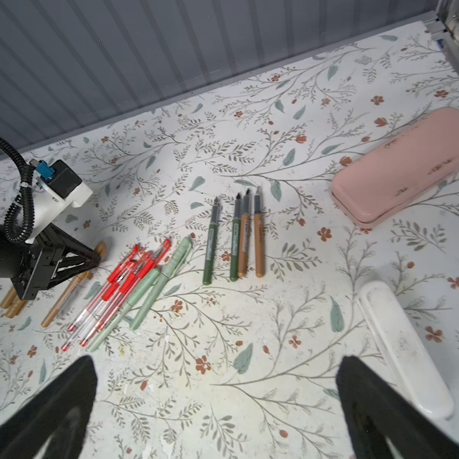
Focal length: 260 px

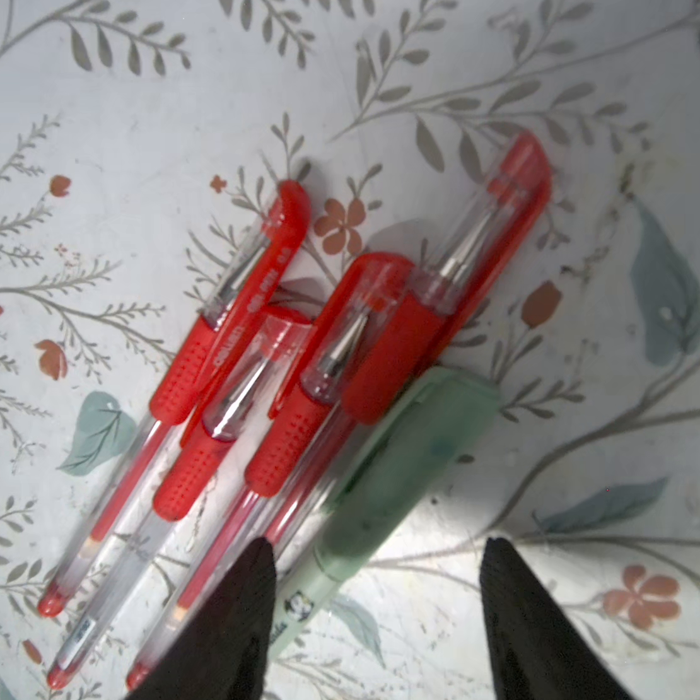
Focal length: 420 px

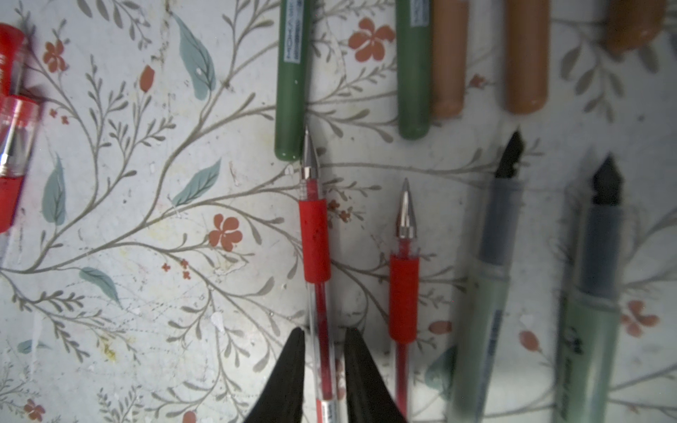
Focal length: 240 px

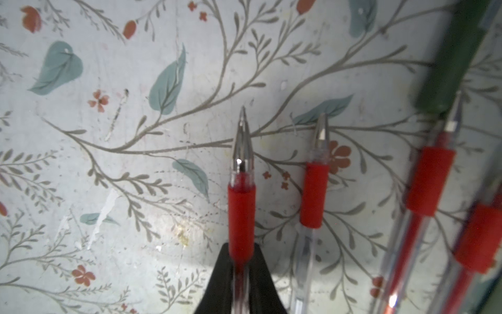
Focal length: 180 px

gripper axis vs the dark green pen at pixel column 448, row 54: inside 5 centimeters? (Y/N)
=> N
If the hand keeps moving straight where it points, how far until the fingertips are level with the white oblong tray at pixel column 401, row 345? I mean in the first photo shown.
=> around 9.2 centimeters
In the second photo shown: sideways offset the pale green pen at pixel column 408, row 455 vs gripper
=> right 0.5 centimeters
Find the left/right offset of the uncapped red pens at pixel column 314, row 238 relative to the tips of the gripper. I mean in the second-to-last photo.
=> left 0.6 centimeters
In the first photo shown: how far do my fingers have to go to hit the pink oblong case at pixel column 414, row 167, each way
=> right 21.3 centimeters, up 1.4 centimeters, forward 22.2 centimeters
